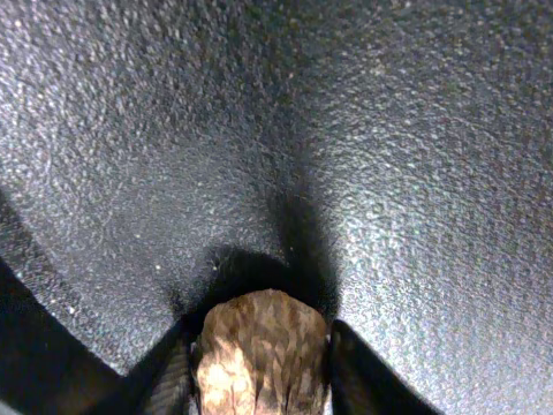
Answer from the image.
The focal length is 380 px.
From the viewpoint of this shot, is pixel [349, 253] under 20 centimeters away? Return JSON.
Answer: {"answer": true}
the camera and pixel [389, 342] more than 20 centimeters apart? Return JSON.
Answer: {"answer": false}
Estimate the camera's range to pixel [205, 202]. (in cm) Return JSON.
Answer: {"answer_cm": 7.6}
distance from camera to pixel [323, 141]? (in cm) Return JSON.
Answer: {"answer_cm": 7.1}
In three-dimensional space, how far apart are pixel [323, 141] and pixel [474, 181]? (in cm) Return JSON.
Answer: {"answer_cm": 3.4}
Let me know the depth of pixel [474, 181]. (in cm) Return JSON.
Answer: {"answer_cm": 7.9}
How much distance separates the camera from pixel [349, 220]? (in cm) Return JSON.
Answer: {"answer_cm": 8.1}
